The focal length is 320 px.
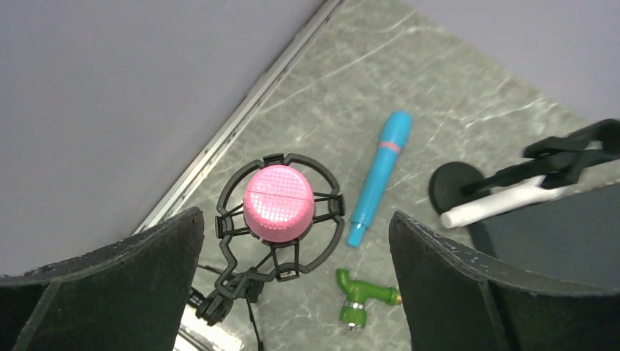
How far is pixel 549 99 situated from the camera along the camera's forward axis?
2.002 ft

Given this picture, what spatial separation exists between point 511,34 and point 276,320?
24.93 inches

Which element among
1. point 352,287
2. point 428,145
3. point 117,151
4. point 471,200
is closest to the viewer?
point 117,151

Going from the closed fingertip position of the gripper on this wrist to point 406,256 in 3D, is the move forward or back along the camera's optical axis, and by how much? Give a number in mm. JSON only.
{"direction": "back", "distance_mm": 28}

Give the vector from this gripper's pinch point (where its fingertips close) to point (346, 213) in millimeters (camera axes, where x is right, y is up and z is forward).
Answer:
(68, -42, 369)

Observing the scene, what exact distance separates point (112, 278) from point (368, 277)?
1.517 ft

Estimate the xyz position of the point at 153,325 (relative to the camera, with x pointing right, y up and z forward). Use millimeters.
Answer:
(-50, -48, 101)

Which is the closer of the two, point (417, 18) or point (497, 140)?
point (497, 140)

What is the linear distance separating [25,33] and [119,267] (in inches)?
8.48

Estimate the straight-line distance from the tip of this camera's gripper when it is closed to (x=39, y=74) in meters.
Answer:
0.225

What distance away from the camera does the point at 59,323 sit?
6.3cm

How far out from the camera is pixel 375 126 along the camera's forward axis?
1.836ft

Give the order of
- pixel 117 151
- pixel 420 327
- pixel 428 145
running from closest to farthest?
1. pixel 420 327
2. pixel 117 151
3. pixel 428 145

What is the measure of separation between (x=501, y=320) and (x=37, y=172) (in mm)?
355

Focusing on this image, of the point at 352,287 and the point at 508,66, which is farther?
the point at 508,66

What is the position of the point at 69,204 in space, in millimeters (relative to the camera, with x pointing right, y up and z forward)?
(-262, -29, 342)

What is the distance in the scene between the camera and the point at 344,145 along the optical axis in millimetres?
545

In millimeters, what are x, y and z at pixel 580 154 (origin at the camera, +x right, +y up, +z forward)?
(275, 23, 317)

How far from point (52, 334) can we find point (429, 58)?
0.665m

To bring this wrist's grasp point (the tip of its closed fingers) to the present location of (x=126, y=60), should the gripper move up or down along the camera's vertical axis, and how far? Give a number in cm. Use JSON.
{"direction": "up", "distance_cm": 12.5}

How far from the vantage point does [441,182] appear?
532 millimetres

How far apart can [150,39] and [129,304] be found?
0.287 meters

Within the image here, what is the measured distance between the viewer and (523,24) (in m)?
0.536

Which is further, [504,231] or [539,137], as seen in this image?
[539,137]

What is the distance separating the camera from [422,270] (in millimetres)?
105

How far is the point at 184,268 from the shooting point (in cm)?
12.5

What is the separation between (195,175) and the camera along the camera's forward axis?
51.9 cm
